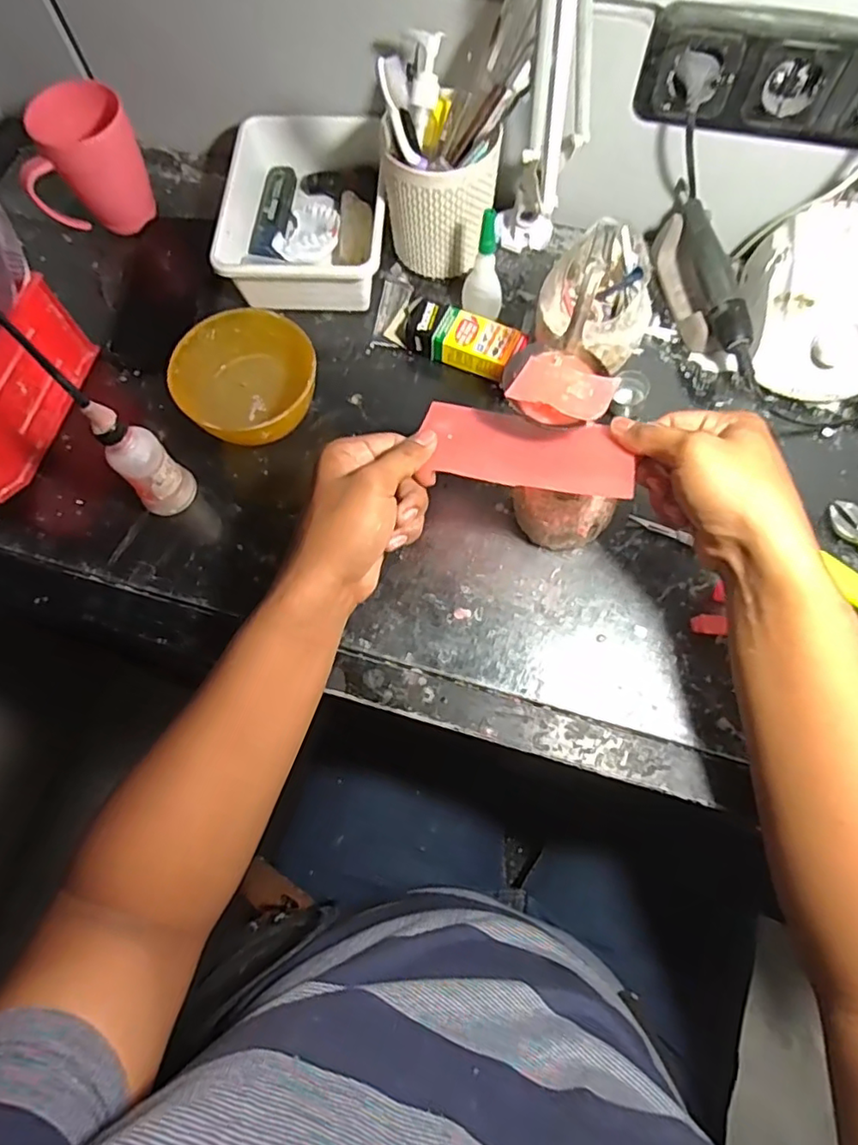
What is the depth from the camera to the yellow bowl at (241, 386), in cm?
49.4
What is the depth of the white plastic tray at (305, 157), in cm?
56.3
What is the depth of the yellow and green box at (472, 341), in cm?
53.1
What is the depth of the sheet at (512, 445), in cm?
40.6
